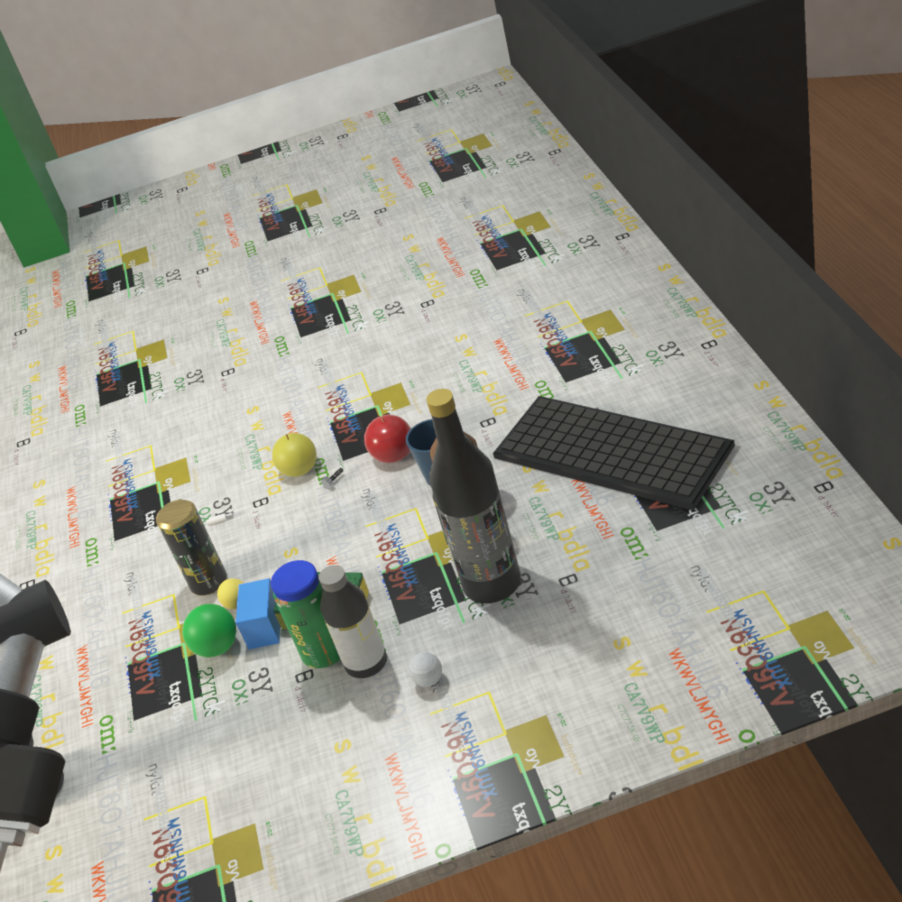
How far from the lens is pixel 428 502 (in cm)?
177.1

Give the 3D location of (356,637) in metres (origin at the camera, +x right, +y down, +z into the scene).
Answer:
(-0.110, 0.217, 1.515)

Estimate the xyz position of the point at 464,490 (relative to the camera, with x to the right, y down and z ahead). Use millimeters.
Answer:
(15, 45, 1487)

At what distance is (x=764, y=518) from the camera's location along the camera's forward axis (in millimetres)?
1617

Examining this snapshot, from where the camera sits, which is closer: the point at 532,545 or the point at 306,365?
the point at 532,545

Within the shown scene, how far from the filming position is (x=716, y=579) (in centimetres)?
155.8

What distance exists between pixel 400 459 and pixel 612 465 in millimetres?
305

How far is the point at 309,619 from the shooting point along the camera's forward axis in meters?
1.524

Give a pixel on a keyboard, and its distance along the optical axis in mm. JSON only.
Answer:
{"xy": [616, 451], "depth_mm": 1742}

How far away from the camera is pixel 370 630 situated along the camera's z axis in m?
1.525

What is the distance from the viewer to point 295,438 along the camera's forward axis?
184.5 centimetres

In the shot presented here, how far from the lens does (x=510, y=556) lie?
1586 millimetres

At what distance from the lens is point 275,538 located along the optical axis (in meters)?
1.784

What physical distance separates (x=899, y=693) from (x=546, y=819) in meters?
0.402

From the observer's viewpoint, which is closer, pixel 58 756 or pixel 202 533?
pixel 58 756

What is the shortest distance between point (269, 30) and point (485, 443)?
319.7 centimetres

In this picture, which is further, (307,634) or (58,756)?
(307,634)

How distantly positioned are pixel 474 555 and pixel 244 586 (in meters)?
0.308

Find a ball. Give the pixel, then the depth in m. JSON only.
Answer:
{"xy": [229, 593], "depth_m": 1.670}
